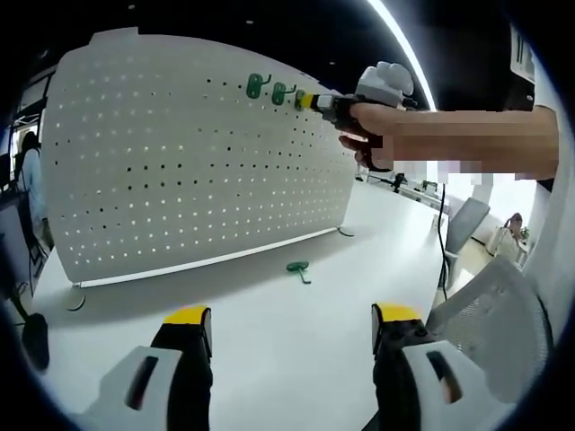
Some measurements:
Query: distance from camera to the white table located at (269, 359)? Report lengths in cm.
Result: ~18.1cm
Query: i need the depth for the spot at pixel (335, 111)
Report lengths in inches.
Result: ~9.5in
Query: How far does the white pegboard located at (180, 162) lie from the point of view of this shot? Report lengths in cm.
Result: ~23.0cm
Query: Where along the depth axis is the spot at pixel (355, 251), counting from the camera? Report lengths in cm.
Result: ~47.1cm
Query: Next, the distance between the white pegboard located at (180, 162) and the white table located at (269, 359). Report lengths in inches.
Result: ~11.2in
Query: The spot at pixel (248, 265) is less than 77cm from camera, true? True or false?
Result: true
